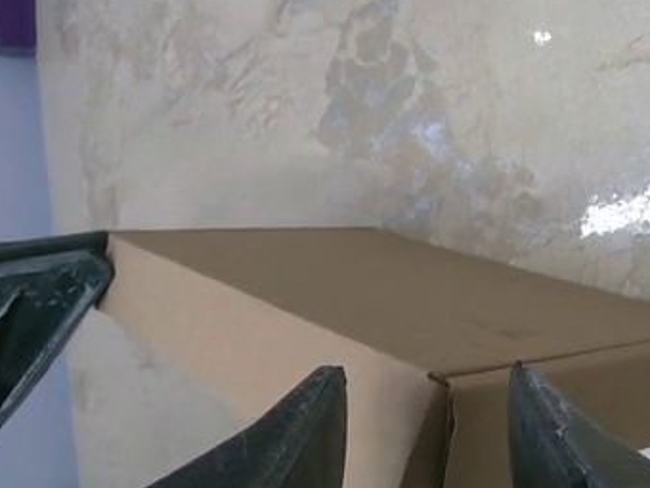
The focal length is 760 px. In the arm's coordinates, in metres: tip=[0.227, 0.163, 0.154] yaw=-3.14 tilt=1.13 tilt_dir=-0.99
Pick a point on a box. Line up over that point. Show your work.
Box: at (425, 326)
Going straight down, the gripper lands at: (572, 364)
Gap right in the picture: about -0.035 m
Gap up in the picture: about 0.008 m
Picture right, in the arm's axes = (cos(yaw), sin(yaw)) = (cos(-3.14), sin(-3.14)) = (-1.000, -0.002)
Picture up, in the arm's axes = (-sin(yaw), cos(yaw)) = (0.002, -1.000)
Move = gap right * picture right + gap up * picture up = -0.035 * (-1.000, -0.002) + 0.008 * (0.002, -1.000) = (0.035, -0.008) m
New position = tip + move = (0.227, 0.163) + (0.035, -0.008) = (0.262, 0.155) m
Distance to move = sqrt(0.035^2 + (-0.008)^2) = 0.036 m
Lined up to begin with (within 0.02 m)? 0.036 >= 0.02, so no
